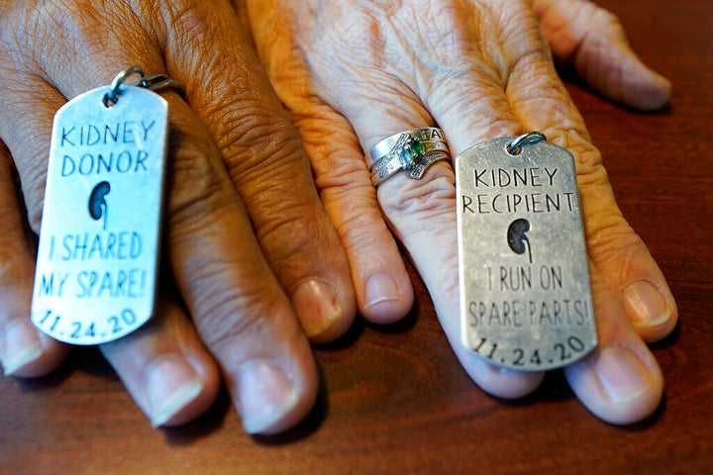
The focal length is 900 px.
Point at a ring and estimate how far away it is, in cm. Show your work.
Pixel: (407, 153)
Edges: (369, 166), (445, 140)
Apparent size = sqrt((445 - 369)^2 + (166 - 140)^2) = 80 px
Actual size: about 1.9 cm
Depth = focal length * actual size / apparent size = 900 * 1.9 / 80 = 21.4 cm
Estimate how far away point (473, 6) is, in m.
0.233
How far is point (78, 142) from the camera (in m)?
0.187
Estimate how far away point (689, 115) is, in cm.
25.5
